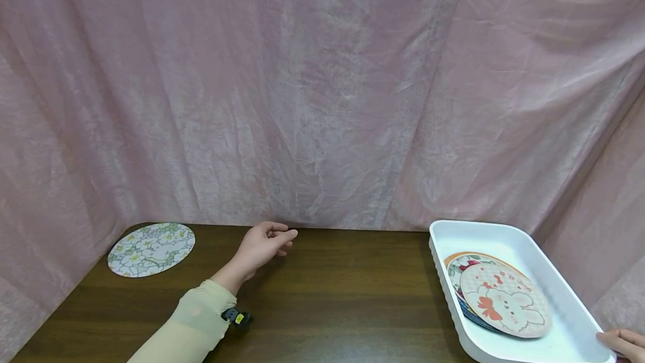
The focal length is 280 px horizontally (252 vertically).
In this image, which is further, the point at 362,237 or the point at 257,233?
the point at 362,237

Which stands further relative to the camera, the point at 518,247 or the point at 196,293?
the point at 518,247

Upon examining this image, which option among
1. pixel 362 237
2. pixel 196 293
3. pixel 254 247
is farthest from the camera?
pixel 362 237

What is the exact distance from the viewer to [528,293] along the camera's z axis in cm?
58.6

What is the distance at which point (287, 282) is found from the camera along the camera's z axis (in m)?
0.622

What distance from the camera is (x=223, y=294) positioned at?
461mm

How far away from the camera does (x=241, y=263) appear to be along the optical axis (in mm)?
497

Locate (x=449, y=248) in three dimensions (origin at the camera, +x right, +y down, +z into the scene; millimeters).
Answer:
(320, 187, 700)

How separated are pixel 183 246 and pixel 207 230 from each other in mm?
79

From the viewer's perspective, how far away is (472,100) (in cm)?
50.2

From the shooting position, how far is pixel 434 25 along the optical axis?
1.428ft

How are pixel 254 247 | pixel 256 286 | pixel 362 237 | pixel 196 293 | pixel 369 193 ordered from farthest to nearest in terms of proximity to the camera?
pixel 362 237
pixel 369 193
pixel 256 286
pixel 254 247
pixel 196 293

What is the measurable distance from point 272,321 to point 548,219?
0.740 metres

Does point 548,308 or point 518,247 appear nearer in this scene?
point 548,308

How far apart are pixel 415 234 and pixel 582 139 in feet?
1.432

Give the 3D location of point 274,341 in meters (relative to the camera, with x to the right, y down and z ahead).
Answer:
(-0.087, 0.320, 0.513)

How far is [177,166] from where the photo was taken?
0.640 meters

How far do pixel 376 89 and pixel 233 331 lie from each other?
549mm

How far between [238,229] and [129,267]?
25.8 cm

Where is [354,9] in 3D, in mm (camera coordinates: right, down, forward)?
(46, -272, 403)

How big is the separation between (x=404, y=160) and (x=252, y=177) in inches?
13.76

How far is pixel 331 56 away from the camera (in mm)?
447

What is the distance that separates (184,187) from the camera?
68.2 cm
